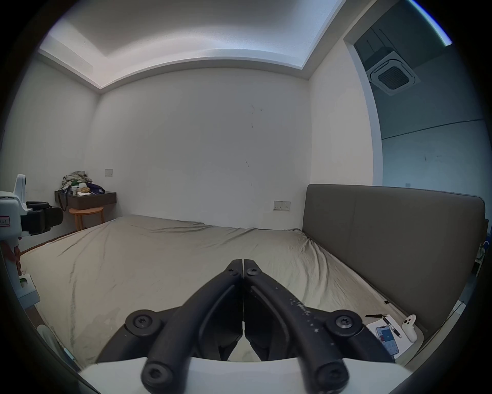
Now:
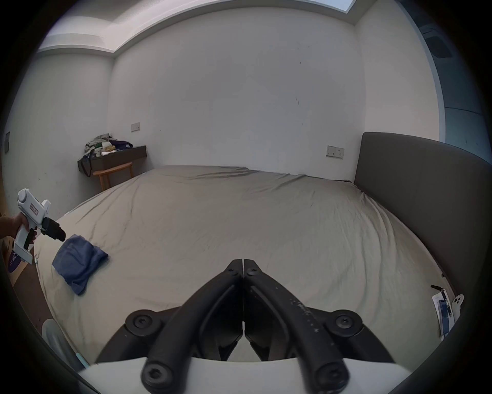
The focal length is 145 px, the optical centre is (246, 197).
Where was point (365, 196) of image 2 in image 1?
[309, 242]
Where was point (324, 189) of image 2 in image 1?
[267, 241]
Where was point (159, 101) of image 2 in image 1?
[131, 153]
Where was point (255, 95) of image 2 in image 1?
[211, 158]
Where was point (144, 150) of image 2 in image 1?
[114, 196]
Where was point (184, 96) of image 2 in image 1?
[153, 152]
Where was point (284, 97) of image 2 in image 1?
[235, 159]
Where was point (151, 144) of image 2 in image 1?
[121, 192]
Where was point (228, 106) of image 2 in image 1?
[188, 167]
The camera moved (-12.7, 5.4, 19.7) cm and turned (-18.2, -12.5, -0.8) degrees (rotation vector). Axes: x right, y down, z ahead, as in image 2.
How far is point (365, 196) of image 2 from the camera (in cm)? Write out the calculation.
In image 1: (309, 242)
Lens distortion: too large to triangulate
Depth ≈ 86.4 cm
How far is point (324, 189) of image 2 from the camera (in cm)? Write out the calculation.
In image 1: (267, 241)
Lens distortion: too large to triangulate
Depth ≈ 92.8 cm
